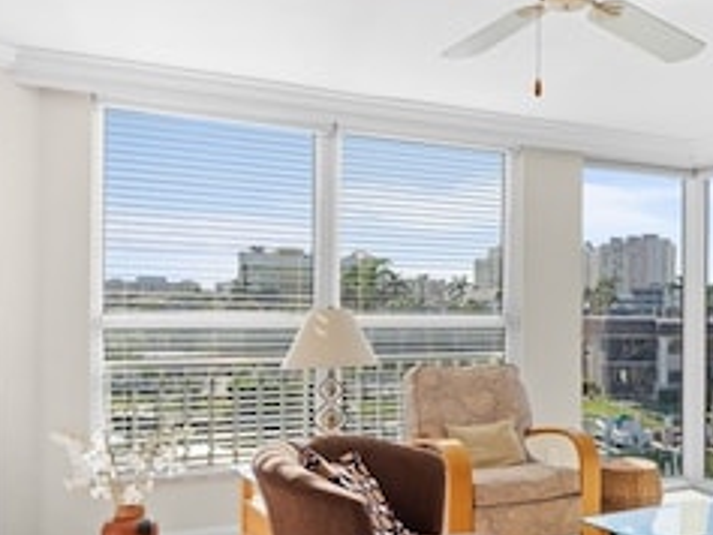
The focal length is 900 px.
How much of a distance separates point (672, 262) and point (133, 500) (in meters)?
3.97

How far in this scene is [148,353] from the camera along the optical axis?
503 cm

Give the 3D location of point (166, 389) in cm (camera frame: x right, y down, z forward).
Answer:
(-95, 66, 504)

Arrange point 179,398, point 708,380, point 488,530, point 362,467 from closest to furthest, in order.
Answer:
point 362,467, point 488,530, point 179,398, point 708,380

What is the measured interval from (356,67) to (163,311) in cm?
165

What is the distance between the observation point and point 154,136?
5067 millimetres

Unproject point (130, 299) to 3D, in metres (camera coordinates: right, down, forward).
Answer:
(-1.12, 0.18, 5.02)

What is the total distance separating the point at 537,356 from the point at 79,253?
2681mm

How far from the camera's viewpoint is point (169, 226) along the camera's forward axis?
5085mm

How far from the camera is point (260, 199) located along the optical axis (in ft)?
17.1

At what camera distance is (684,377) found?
20.5ft

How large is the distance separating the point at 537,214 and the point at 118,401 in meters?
2.67

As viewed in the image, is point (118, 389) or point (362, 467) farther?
point (118, 389)

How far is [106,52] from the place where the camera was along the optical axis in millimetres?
4607

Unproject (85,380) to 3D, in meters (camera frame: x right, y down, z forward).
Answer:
(-1.30, 0.58, 4.87)

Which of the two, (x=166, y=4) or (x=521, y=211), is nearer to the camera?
(x=166, y=4)

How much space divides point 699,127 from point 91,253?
3.65m

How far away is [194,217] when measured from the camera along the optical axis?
512cm

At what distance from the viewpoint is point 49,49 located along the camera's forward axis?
464 cm

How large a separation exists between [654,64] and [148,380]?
10.00 ft

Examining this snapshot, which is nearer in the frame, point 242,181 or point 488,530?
point 488,530

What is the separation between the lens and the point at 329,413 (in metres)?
4.97

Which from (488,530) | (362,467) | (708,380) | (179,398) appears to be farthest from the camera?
(708,380)
